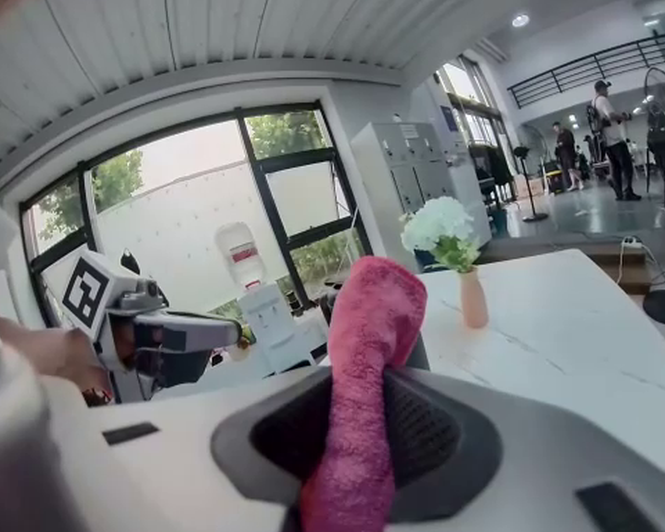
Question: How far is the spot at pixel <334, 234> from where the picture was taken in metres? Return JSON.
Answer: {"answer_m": 2.35}

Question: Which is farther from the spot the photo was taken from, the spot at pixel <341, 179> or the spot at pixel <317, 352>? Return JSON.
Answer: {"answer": "spot at pixel <341, 179>"}

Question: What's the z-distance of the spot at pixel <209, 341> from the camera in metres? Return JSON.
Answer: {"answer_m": 0.19}

